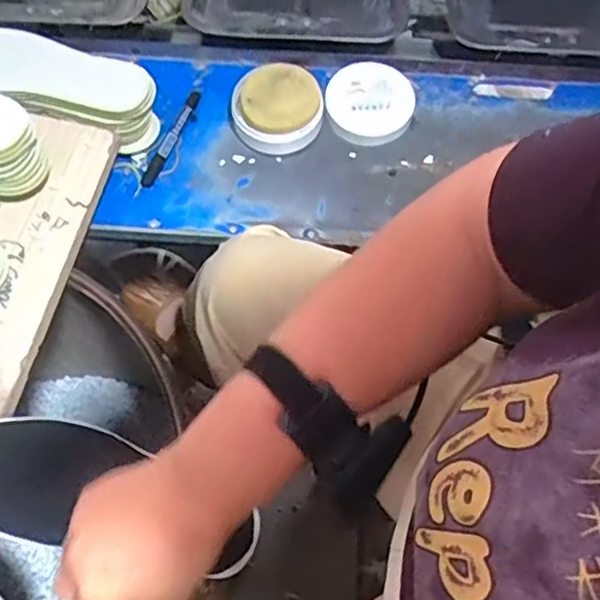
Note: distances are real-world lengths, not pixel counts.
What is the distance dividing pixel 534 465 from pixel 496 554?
38 millimetres

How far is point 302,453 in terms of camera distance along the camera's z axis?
1.160 feet

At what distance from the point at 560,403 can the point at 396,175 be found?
54.8 centimetres

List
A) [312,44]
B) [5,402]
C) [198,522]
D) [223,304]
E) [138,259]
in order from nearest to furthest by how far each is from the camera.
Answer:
[198,522], [5,402], [223,304], [312,44], [138,259]

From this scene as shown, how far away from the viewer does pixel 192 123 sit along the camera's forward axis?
30.54 inches

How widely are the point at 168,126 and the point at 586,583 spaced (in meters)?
0.67

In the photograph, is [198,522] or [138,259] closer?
[198,522]

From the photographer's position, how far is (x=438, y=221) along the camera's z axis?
0.36 m

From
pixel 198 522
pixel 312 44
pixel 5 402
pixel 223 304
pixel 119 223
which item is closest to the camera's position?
pixel 198 522

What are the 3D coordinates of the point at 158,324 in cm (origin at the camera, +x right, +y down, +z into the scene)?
(-23.6, 4.1, 106.9)

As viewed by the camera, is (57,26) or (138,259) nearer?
(57,26)

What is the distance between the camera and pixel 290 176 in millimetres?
748

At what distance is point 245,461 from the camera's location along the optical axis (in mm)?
357

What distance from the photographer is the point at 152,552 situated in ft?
1.16

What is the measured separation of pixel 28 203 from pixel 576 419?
586mm

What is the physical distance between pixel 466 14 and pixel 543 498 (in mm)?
747

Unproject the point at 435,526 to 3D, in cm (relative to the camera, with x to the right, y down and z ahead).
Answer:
(6.0, 10.1, 28.6)

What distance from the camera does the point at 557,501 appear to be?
24.0cm

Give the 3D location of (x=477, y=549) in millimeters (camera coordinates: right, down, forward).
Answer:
(72, 102, 261)

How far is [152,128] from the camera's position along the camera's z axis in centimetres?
75.0

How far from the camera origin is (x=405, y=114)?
2.581 ft

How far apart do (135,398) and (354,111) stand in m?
0.56

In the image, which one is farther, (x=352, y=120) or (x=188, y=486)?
(x=352, y=120)
